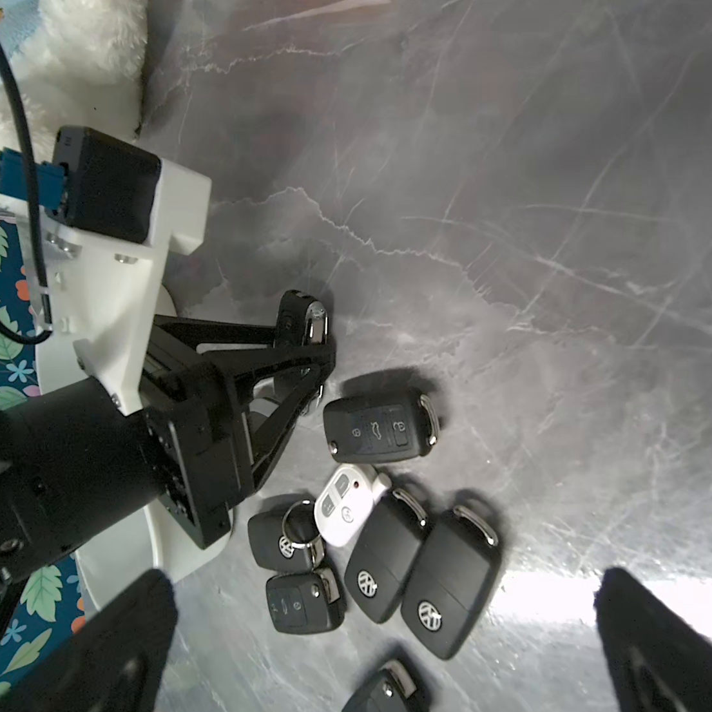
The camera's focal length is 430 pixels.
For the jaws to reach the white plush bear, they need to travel 18.5 centimeters left, 13.7 centimeters up and 25.3 centimeters forward.
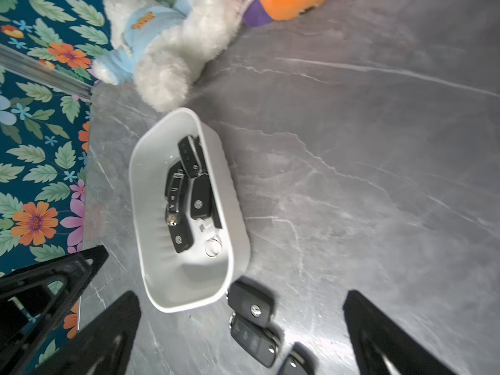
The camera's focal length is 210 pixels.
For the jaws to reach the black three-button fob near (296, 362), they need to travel 6.7 centimeters right, 17.7 centimeters down and 6.1 centimeters forward.
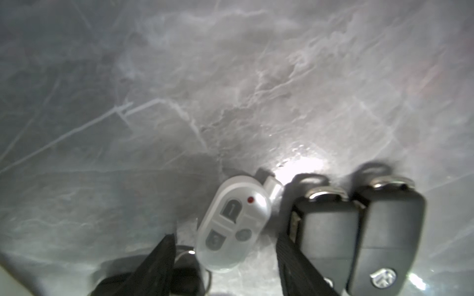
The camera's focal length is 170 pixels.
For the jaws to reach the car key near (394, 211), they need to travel 8.0 centimeters right, 2.6 centimeters up and 0.3 centimeters back.
